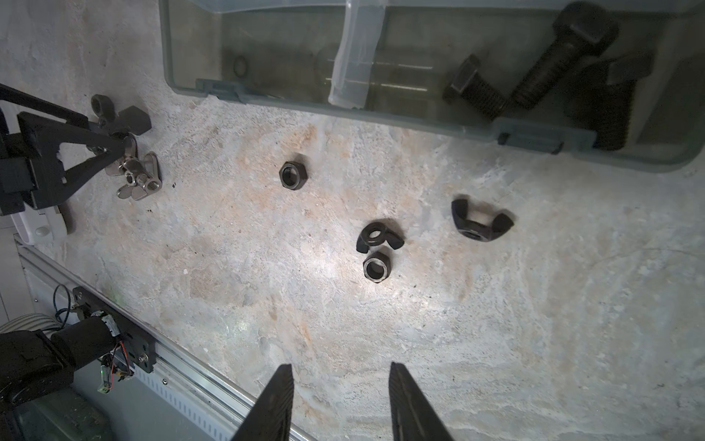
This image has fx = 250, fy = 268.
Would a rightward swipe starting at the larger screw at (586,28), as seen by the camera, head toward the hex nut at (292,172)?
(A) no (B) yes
(A)
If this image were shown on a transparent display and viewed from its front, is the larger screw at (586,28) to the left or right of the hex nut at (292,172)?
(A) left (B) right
(B)
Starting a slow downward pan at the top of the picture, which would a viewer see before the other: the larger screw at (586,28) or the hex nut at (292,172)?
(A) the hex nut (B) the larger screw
(B)
